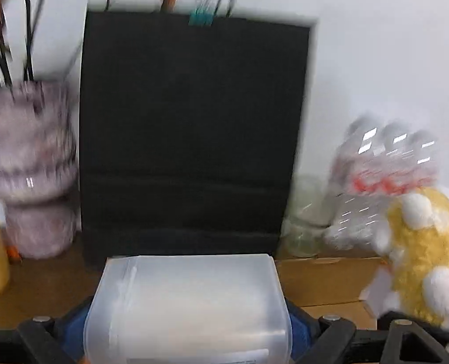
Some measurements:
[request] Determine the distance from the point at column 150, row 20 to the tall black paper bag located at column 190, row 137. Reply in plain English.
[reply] Somewhere around 5.6 in.
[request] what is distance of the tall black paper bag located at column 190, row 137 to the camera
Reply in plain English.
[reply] Looks like 14.6 in.
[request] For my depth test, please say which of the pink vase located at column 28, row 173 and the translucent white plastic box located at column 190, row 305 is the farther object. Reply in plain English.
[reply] I'd go with the pink vase.
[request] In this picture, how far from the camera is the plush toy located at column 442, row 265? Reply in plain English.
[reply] I'd estimate 5.1 in.
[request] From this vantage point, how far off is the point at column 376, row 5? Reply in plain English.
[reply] 17.1 in.
